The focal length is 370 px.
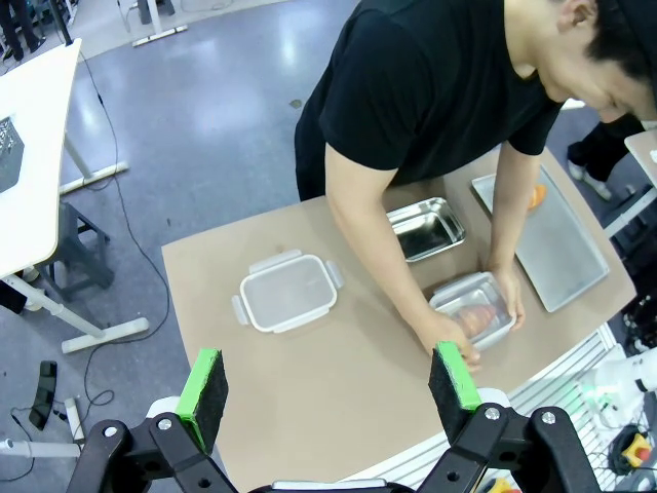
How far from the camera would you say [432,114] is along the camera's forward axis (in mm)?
502

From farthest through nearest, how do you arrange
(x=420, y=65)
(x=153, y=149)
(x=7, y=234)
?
(x=153, y=149)
(x=7, y=234)
(x=420, y=65)

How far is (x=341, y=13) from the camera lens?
9.719ft

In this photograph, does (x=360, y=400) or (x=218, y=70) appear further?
(x=218, y=70)

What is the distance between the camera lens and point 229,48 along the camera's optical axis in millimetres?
2567

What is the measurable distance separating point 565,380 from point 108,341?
184.4 cm

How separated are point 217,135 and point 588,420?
89.50 inches

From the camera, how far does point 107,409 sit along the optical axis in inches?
54.89

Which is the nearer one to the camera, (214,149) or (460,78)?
(460,78)

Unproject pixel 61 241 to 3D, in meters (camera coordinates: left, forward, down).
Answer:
(1.118, 1.279, -0.042)

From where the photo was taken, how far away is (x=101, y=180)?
1.93 metres

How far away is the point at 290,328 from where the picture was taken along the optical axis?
2.428 feet

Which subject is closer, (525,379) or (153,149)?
(525,379)

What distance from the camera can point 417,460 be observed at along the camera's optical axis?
29.93 inches

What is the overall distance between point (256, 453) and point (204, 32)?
125.72 inches

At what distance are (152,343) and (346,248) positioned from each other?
1.20 m

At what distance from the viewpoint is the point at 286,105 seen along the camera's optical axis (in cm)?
229.0

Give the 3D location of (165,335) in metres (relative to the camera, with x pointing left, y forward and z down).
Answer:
(0.749, 1.578, 0.384)

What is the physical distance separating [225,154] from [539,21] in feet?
6.33

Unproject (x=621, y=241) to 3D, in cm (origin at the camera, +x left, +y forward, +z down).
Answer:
(-198.9, 197.2, -6.8)

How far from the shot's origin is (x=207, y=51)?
253.7cm

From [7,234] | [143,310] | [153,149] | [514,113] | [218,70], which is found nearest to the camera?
[514,113]

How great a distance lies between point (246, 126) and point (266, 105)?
0.23 metres
